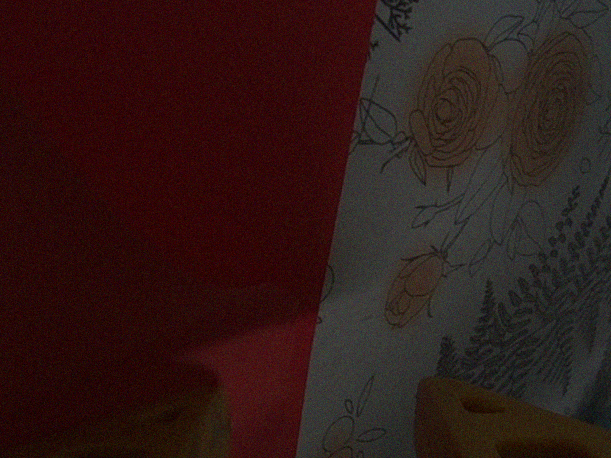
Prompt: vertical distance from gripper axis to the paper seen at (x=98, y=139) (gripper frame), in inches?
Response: up by 2.0

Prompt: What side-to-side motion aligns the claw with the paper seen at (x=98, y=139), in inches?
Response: left by 1.0

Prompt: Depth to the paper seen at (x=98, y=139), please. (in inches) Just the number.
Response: 2.6

